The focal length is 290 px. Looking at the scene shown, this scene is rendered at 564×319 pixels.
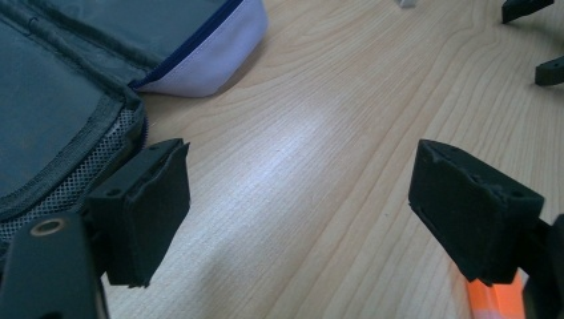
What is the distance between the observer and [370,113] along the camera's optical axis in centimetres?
20.9

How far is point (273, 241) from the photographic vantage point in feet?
0.51

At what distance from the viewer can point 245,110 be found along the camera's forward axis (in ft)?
0.64

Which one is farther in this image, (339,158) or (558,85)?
(558,85)

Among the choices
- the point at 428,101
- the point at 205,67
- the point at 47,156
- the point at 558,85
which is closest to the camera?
the point at 47,156

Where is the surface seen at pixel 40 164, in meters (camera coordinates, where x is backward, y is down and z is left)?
(-0.138, 0.003, 0.116)

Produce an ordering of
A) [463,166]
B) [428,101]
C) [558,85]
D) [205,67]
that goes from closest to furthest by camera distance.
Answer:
[463,166]
[205,67]
[428,101]
[558,85]

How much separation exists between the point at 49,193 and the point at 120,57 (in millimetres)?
107

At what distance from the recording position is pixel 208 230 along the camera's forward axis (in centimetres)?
15.4

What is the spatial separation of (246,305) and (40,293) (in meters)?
0.10

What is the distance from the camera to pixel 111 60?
192 millimetres

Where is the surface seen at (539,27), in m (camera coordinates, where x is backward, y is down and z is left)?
(-0.299, -0.138, -0.270)

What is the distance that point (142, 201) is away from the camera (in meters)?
0.07

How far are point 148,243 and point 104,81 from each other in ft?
0.39

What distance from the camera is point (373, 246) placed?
0.527ft

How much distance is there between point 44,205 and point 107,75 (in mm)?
72

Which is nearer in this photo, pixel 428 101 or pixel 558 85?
pixel 428 101

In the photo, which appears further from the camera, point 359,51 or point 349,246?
point 359,51

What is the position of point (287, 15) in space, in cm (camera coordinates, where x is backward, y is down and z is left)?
(-25.5, -12.8, -0.7)

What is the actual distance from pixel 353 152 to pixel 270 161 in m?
0.06

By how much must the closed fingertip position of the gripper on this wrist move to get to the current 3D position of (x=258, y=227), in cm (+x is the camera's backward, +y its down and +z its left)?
(-4.6, 3.1, 2.3)

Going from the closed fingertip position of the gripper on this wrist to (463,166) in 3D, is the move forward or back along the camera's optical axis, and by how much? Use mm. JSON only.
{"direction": "back", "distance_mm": 32}

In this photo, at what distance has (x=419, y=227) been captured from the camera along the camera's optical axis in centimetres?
17.0

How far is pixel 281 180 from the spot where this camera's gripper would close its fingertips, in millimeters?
63

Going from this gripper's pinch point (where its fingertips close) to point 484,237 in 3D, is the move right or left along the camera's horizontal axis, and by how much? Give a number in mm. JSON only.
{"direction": "right", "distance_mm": 41}

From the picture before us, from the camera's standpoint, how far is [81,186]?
0.14 meters
